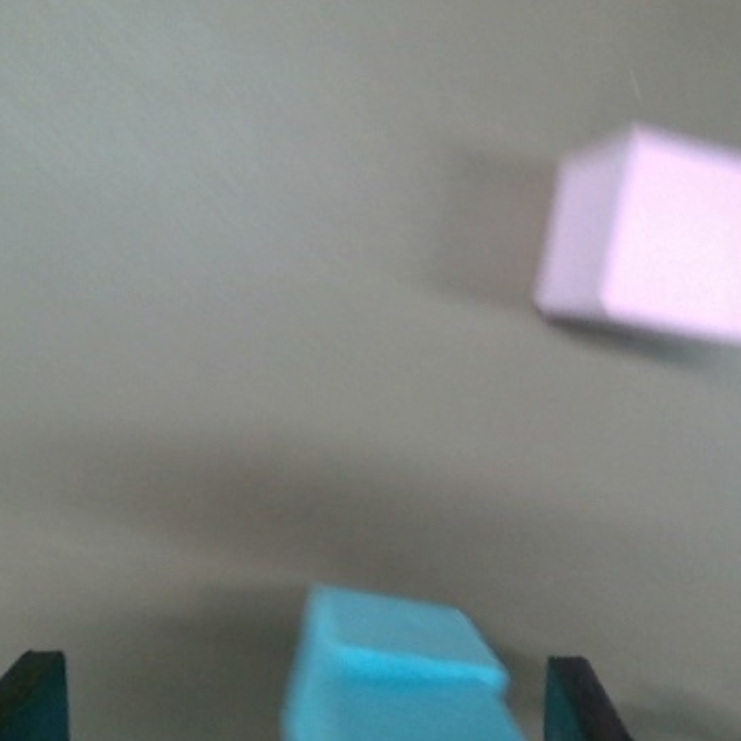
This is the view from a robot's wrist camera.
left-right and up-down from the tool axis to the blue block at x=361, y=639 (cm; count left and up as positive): -1.0, -4.6
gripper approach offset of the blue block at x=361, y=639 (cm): 12.2
